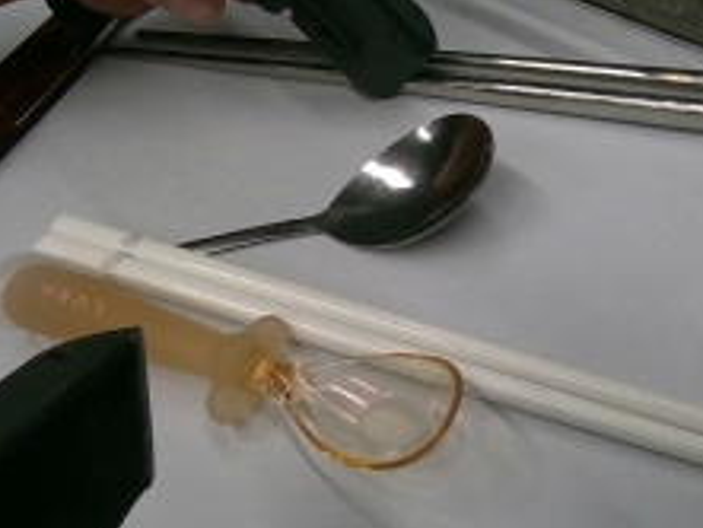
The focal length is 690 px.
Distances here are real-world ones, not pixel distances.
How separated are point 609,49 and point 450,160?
0.288 ft

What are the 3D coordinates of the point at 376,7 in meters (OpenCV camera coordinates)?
(0.008, -0.078, 0.215)

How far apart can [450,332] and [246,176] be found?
0.094 m

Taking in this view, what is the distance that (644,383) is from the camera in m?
0.139

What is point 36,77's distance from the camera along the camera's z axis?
0.275 metres

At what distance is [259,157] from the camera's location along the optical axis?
0.224 metres

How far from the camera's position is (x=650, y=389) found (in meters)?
0.138

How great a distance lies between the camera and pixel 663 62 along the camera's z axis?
21.0 cm

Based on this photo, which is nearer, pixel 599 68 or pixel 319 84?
pixel 599 68

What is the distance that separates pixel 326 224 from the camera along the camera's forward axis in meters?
0.191

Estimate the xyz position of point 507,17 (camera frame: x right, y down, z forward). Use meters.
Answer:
(0.056, -0.088, 0.248)

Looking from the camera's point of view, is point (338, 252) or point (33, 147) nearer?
point (338, 252)

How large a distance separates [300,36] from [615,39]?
0.116m

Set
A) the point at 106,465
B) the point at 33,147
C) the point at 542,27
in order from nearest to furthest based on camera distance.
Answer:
1. the point at 106,465
2. the point at 542,27
3. the point at 33,147

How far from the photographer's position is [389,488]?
0.138 metres

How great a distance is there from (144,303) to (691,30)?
178 mm

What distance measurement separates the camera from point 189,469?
5.99 inches
